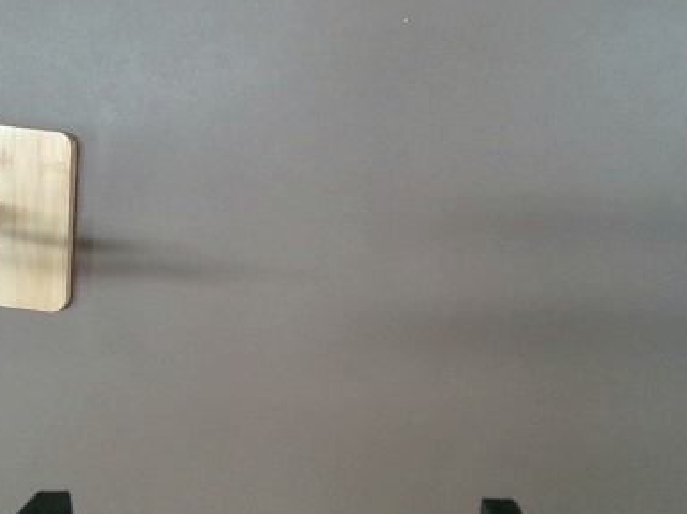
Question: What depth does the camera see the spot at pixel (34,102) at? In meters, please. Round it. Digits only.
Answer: 0.59

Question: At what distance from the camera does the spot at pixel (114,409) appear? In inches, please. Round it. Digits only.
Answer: 25

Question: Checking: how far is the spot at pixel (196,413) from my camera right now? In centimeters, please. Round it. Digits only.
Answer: 64

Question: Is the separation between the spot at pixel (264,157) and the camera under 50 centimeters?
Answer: nope

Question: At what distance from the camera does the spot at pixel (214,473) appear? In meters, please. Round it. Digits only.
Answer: 0.65

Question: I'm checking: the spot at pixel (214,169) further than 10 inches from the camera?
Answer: yep

